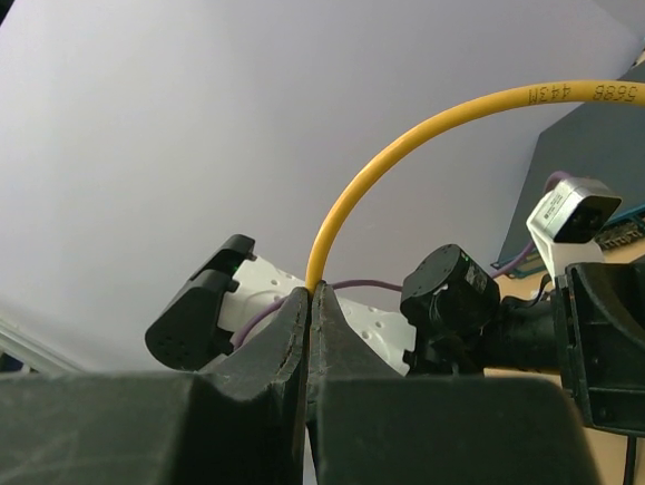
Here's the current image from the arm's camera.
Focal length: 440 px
In camera coordinates, the surface at (399, 69) has a depth of 29.1 inches.
The straight-line distance between the surface at (347, 39) and the surface at (445, 161) is 10.4 inches.
From the surface at (162, 124) to the surface at (164, 2) it is 7.7 inches.
The surface at (21, 86) is at a depth of 28.8 inches.
From where the picture was taken, the surface at (435, 195) is about 30.3 inches away.
The surface at (162, 124) appears at a camera distance of 29.4 inches.
The distance between the lens and the surface at (445, 161) is 30.0 inches.
The surface at (164, 2) sits 28.2 inches from the camera.
